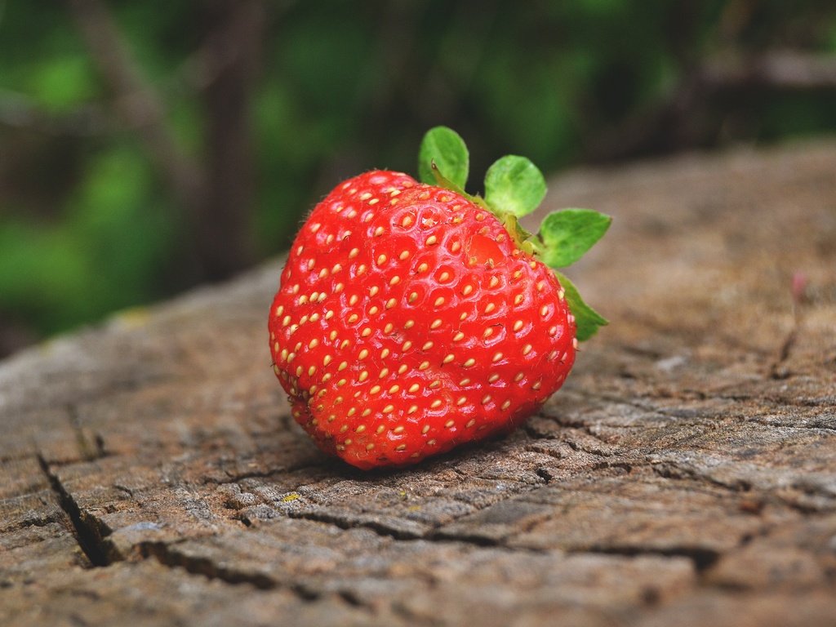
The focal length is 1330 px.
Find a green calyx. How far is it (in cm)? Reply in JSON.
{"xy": [517, 203], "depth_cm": 15.5}
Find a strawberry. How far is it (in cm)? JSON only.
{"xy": [429, 308], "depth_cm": 14.3}
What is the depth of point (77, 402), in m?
0.180
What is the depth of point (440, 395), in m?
0.144
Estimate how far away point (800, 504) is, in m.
0.118
